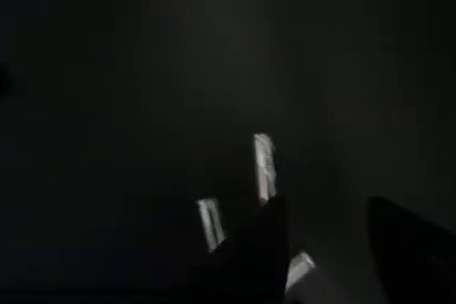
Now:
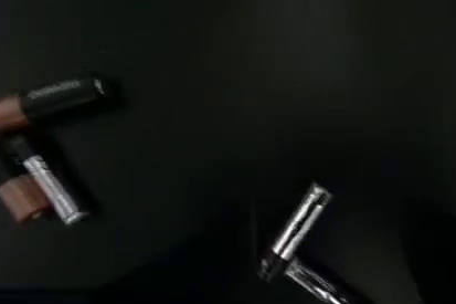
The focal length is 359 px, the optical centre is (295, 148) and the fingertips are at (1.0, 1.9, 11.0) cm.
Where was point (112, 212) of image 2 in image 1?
out of view
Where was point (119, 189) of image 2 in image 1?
[6, 166]
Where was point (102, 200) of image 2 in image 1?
out of view
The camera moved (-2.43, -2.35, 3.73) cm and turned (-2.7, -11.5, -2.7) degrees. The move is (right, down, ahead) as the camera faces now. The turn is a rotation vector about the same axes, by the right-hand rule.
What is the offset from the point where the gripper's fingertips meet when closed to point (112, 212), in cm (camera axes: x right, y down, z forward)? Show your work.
Match in image 1: out of view, so can't triangulate
Estimated depth ~ 15.3 cm
Right of the camera = (x - centre x) * depth / focal length = (112 - 295) * 15.3 / 359 = -7.8 cm
Down from the camera = (y - centre y) * depth / focal length = (212 - 148) * 15.3 / 359 = 2.7 cm
Offset = (right, down, depth) - fingertips = (-7.8, 2.7, 15.3) - (1.0, 1.9, 11.0) = (-8.8, 0.8, 4.3) cm
Between the fingers? no
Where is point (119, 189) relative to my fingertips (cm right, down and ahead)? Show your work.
Match in image 1: (6, 166)
Lens distortion: small
With the camera's turn undone = (6, 166) rotated by (2.7, 11.5, 2.7) degrees = (109, 137)
Disparity in y = 137 - 189 = -52 px
Pixels from centre = 137 - 148 = -11 px
Depth = (focal length * move down - pixels from centre * move ahead) / disparity = (359 * (-2.35) - (-11) * 3.73) / (-52) = (-843.65 - (-41.03)) / (-52) = -802.62 / (-52) = 15.4 cm
Right of the camera = (x - centre x) * depth / focal length = (119 - 295) * 15.4 / 359 = -7.5 cm
Down from the camera = (y - centre y) * depth / focal length = (189 - 148) * 15.4 / 359 = 1.8 cm
Offset = (right, down, depth) - fingertips = (-7.5, 1.8, 15.4) - (1.0, 1.9, 11.0) = (-8.5, -0.1, 4.4) cm
Between the fingers? no
